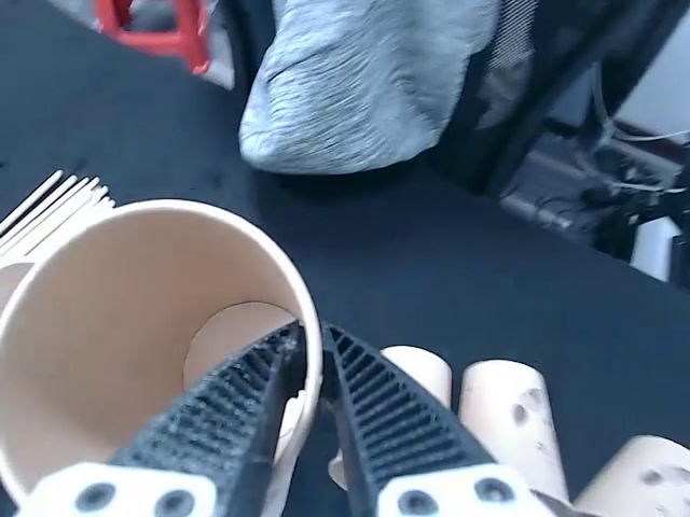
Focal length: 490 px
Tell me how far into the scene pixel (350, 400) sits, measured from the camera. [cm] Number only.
10.1
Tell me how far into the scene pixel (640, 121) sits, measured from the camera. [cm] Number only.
143.7
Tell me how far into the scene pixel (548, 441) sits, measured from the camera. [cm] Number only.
30.1
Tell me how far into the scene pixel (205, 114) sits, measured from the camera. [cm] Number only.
52.5
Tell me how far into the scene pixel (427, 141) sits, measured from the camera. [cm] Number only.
52.6
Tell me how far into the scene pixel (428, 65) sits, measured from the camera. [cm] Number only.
44.8
